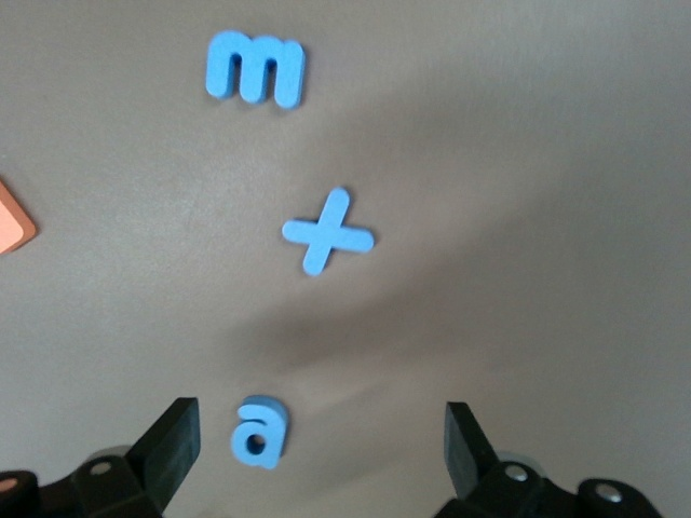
1. The small blue letter located at x=257, y=439 — depth? Answer in mm.
205 mm
2. how big is the small blue letter located at x=257, y=439 lengthwise
Answer in mm.
35 mm
3. Can I get the width of the small blue letter located at x=257, y=439? Answer in mm.
22 mm
